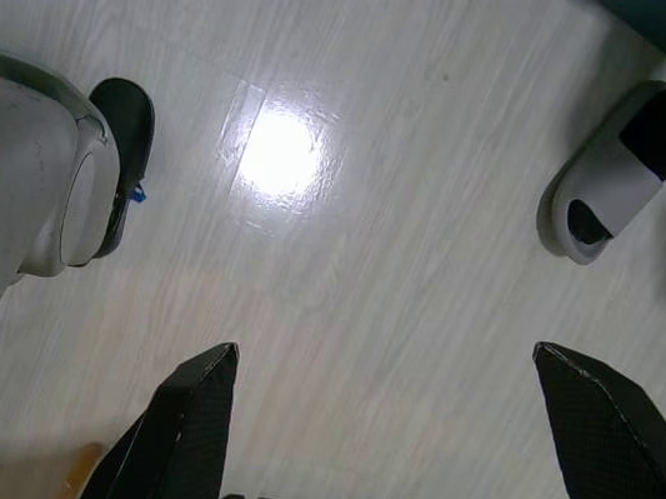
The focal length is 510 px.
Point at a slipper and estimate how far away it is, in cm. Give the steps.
Location: (606, 186)
Opposite edges: (586, 142), (650, 198)
Size in pixels = sqrt((650 - 586)^2 + (198 - 142)^2) = 85 px
True size: about 10.5 cm
Distance from the camera = focal length * true size / size in pixels = 510 * 10.5 / 85 = 63.0 cm
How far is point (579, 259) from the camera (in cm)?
66.2
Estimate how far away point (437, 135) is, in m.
0.61
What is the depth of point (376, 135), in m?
0.59
